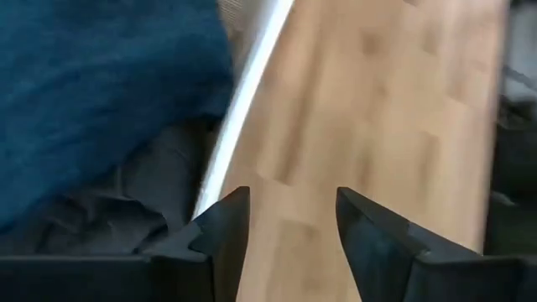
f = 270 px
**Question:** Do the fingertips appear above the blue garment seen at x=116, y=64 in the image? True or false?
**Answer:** False

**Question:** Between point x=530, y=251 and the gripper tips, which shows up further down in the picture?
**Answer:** Point x=530, y=251

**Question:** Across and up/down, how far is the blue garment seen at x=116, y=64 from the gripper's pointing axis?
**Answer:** 14.8 cm to the left, then 4.8 cm up

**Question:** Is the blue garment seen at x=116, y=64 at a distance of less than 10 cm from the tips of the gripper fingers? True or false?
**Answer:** False

